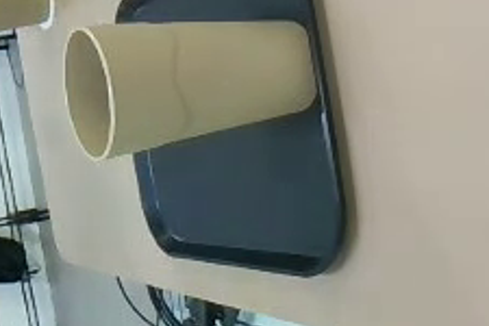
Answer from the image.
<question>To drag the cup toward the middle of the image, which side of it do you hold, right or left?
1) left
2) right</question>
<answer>2)</answer>
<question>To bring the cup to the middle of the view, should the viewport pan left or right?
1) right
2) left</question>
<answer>2)</answer>
